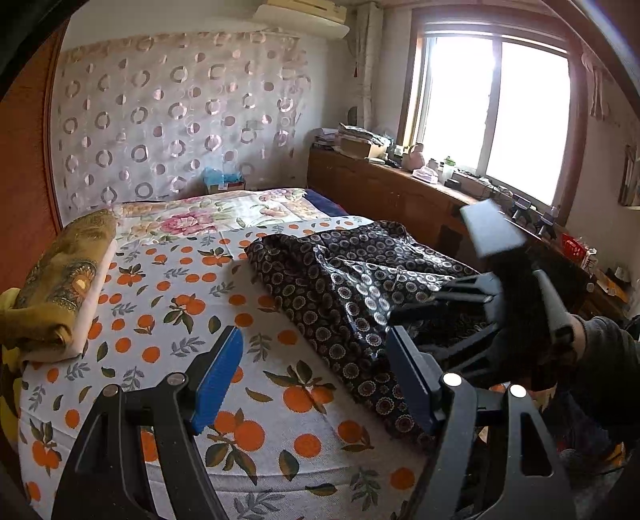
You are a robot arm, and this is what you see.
- Can you see an orange-print sheet? Reply YES or NO.
= YES
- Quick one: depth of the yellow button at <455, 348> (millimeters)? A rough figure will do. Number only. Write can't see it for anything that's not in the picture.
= can't see it
- Find the wooden cabinet and give the pixel. Write can't see it for anything that's not in the picture.
= <400, 192>
- Where in the image do you see a floral quilt, and how far from the camera (in millimeters)? Write can't see it for anything that's not in the picture.
= <208, 216>, 1155 millimetres
